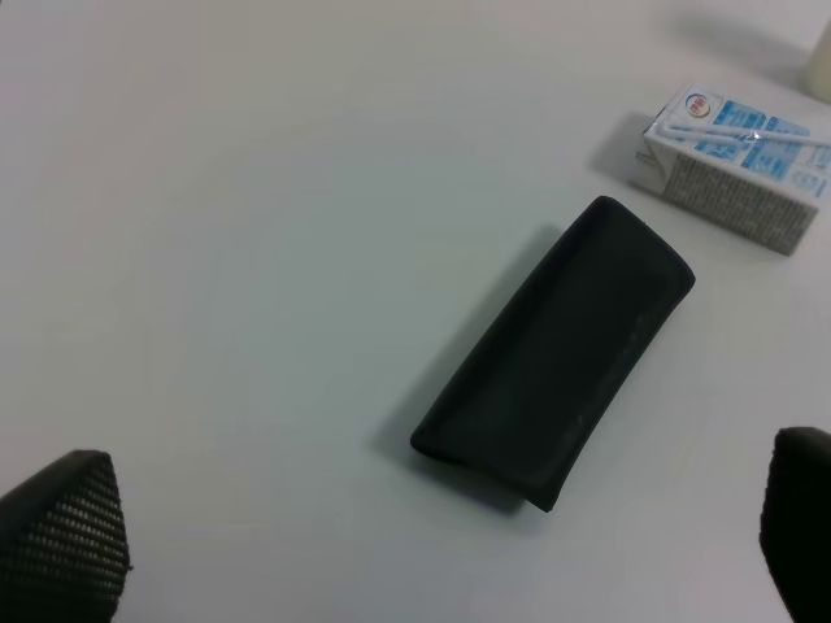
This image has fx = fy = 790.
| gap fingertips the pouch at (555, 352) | 27.3 centimetres |
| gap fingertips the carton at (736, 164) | 39.3 centimetres |
